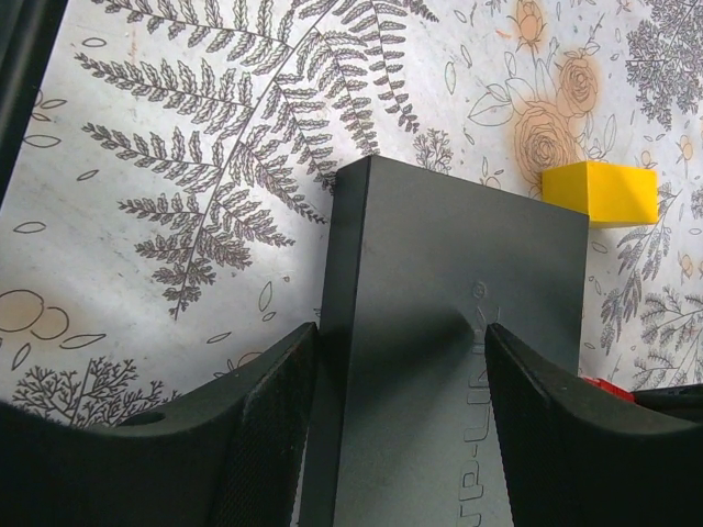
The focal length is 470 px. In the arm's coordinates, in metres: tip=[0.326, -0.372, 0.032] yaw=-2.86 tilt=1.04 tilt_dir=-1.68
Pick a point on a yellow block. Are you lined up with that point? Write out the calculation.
Yellow block: pixel (607, 191)
Spot straight below the gripper: (404, 327)
Gap right in the picture ≈ 0.095 m
Gap up in the picture ≈ 0.054 m
Picture right, in the arm's axes = (cos(yaw), sin(yaw)) = (cos(-2.86), sin(-2.86)) = (-0.961, -0.278)
Picture up, in the arm's axes = (-sin(yaw), cos(yaw)) = (0.278, -0.961)
Move = gap right * picture right + gap up * picture up = 0.095 * (-0.961, -0.278) + 0.054 * (0.278, -0.961) = (-0.076, -0.078) m
New position = tip + move = (0.326, -0.372) + (-0.076, -0.078) = (0.250, -0.450) m
Distance to move = sqrt((-0.076)^2 + (-0.078)^2) = 0.109 m
Lined up (within 0.02 m)? 0.109 >= 0.02, so no
